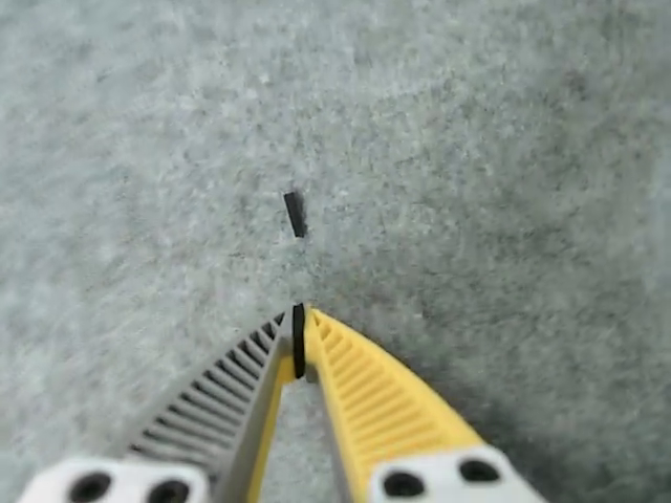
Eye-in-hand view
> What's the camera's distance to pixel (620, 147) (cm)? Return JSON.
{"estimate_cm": 12.3}
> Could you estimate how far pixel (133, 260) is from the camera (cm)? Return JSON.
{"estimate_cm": 12.8}
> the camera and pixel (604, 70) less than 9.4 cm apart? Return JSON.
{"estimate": false}
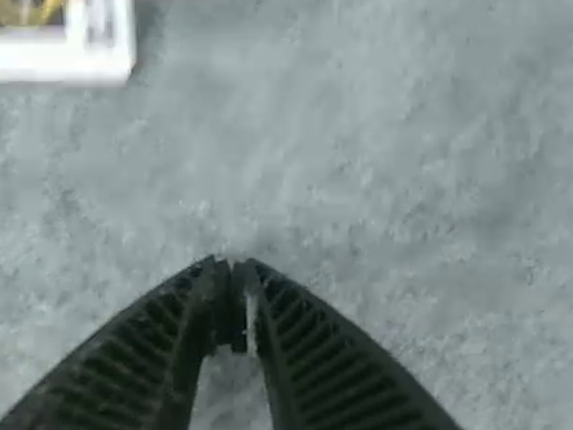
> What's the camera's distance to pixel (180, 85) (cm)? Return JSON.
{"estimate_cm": 14.2}
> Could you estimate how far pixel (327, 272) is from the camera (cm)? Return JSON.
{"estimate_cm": 15.0}
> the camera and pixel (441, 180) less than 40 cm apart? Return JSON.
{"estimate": true}
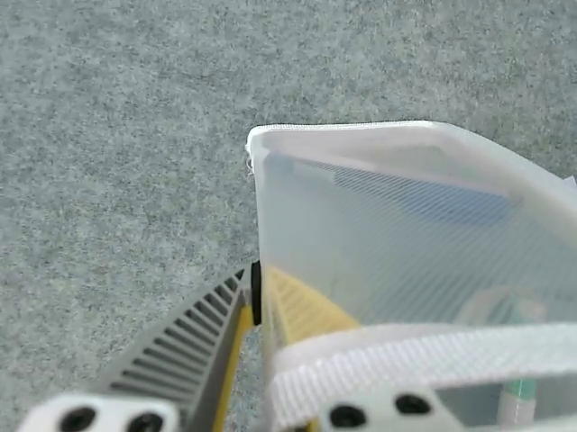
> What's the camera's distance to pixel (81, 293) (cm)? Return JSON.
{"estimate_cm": 23.7}
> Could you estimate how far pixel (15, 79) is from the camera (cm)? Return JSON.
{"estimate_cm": 23.3}
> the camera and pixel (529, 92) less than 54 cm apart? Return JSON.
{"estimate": true}
